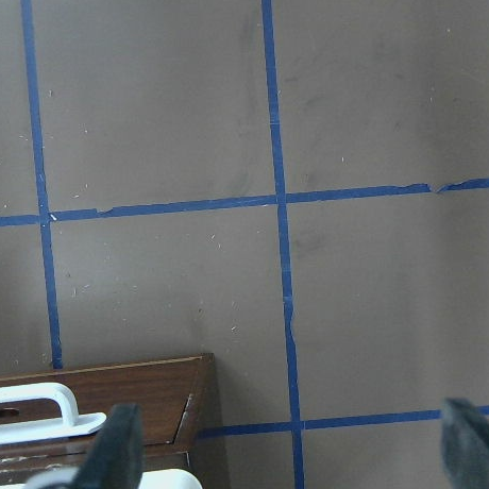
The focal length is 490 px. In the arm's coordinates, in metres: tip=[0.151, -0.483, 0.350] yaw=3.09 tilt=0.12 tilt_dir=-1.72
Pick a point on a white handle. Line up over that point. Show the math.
White handle: at (72, 424)
Going straight down, the gripper lands at: (262, 295)
Offset right in the picture ≈ -0.152 m
Offset up in the picture ≈ -0.083 m
Picture right, in the arm's axes = (cos(yaw), sin(yaw)) = (cos(3.09), sin(3.09)) = (-0.999, 0.052)
Picture up, in the arm's axes = (-sin(yaw), cos(yaw)) = (-0.052, -0.999)
Move = offset right · picture right + offset up · picture up = -0.152 · (-0.999, 0.052) + (-0.083) · (-0.052, -0.999) = (0.156, 0.075) m
Target = tip + move = (0.151, -0.483) + (0.156, 0.075) = (0.307, -0.408) m
Length of the move = √(0.156² + 0.075²) = 0.173 m
Lined up before the move (within 0.02 m)? 0.173 ≥ 0.02, so no
